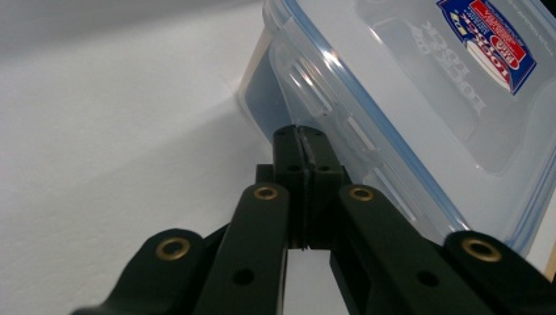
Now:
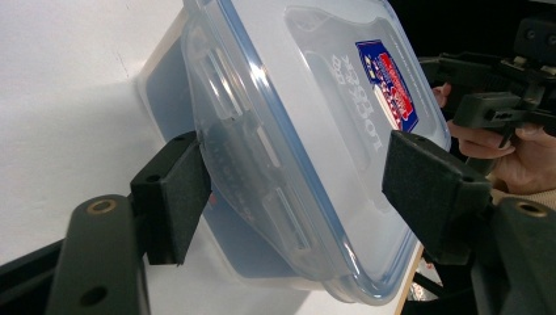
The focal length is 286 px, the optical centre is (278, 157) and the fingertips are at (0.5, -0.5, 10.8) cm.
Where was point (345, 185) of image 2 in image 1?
[445, 156]
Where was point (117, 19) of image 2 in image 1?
[215, 47]
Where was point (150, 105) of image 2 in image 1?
[251, 114]
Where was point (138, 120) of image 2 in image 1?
[245, 128]
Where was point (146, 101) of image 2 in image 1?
[248, 111]
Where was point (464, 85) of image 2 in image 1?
out of view
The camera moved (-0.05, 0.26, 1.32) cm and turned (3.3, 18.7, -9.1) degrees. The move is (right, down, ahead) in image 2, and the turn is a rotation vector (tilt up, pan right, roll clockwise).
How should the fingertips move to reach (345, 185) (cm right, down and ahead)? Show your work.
Same point in image 1: (445, 156)
Lens distortion: small, but there's too little parallax to triangulate reliably
Depth by eye ≈ 10.4 cm
Right of the camera = (x - centre x) * depth / focal length = (345 - 278) * 10.4 / 286 = 2.4 cm
Down from the camera = (y - centre y) * depth / focal length = (185 - 157) * 10.4 / 286 = 1.0 cm
From the fingertips = (right, down, depth) - fingertips = (2.4, 1.0, 10.4) - (0.5, -0.5, 10.8) = (1.9, 1.5, -0.4) cm
Would the fingertips close on that exact spot? maybe
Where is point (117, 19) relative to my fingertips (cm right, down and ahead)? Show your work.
Same point in image 1: (215, 47)
Lens distortion: small
With the camera's turn undone = (215, 47) rotated by (-3.3, -18.7, 9.1) degrees = (129, 36)
Disparity in y = 36 - 19 = 17 px
Pixels from centre = 36 - 157 = -121 px
Depth = (focal length * move down - pixels from centre * move ahead) / disparity = (286 * 0.26 - (-121) * 1.32) / 17 = (74.36 - (-159.72)) / 17 = 234.08 / 17 = 13.8 cm
Right of the camera ≈ -7.9 cm
Down from the camera ≈ -6.8 cm
From the fingertips = (right, down, depth) - fingertips = (-7.9, -6.8, 13.8) - (0.5, -0.5, 10.8) = (-8.4, -6.3, 3.0) cm
Would the fingertips close on that exact spot? no
